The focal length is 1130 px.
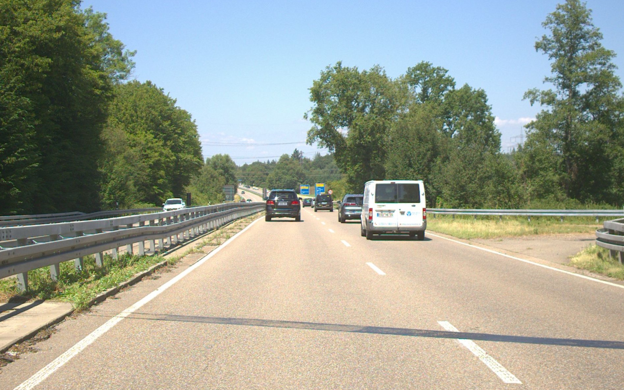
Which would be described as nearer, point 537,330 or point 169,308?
point 537,330

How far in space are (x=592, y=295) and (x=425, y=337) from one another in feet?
19.9

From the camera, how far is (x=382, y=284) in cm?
1864

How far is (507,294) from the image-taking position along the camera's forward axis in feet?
55.8

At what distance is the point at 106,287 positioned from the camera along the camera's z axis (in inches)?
657

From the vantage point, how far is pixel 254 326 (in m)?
12.5

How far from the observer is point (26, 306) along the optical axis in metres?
13.8

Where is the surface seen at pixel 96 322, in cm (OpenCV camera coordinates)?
(-243, 143, 1274)

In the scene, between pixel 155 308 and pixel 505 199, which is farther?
pixel 505 199

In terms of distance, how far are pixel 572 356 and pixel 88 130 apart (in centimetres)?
6801

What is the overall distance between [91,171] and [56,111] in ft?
44.1

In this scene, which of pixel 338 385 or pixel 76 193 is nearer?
pixel 338 385

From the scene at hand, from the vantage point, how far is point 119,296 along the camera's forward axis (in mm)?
15636

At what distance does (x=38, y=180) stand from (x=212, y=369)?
55.0 m

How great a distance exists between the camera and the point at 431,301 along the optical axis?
1564cm

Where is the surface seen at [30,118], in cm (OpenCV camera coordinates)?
(-1564, -425, 6271)

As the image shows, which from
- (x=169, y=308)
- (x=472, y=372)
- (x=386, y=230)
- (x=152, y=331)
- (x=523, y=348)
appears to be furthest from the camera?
(x=386, y=230)

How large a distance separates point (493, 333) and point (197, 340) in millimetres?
3155

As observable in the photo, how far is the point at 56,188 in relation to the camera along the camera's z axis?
68.6m

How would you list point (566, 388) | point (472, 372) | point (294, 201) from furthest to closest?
point (294, 201)
point (472, 372)
point (566, 388)

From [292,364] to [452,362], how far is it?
142 centimetres

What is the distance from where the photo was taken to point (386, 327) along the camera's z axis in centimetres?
1241

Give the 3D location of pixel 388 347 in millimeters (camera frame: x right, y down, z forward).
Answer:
(735, 1455, 10853)
